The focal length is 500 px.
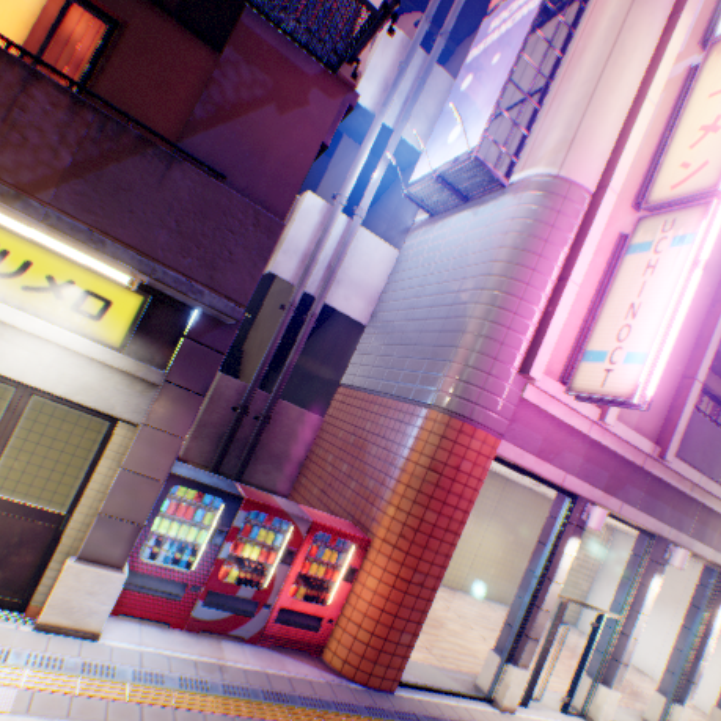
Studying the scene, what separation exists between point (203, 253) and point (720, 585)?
1372 cm

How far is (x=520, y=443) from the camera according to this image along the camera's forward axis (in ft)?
28.0

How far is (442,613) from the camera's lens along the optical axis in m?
13.3

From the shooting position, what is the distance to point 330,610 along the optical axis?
7892 millimetres

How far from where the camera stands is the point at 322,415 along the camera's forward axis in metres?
12.5

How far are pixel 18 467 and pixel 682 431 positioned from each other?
12126 millimetres

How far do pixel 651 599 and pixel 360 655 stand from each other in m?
6.86

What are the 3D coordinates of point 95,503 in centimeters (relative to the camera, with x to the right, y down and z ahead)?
(-319, 176, 616)

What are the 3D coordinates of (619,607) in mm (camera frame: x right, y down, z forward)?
(5789, 5510, 10443)

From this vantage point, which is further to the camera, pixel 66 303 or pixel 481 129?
pixel 481 129

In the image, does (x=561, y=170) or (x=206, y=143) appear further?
(x=561, y=170)

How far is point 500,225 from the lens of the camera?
9238 mm

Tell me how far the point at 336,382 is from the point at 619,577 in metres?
15.3

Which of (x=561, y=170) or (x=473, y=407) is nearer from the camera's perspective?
(x=473, y=407)

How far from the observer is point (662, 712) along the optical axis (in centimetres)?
1111

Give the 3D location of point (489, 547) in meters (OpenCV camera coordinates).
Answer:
(4.75, 6.89, 17.64)

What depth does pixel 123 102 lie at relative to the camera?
6.45 metres

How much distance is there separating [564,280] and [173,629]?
8.09 meters

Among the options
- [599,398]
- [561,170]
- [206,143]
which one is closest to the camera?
[206,143]

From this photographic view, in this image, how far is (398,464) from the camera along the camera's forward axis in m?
8.51

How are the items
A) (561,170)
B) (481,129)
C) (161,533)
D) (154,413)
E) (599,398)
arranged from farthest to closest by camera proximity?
(481,129) → (561,170) → (599,398) → (161,533) → (154,413)

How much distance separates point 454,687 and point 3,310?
922cm

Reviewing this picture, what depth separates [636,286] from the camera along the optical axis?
26.5 ft
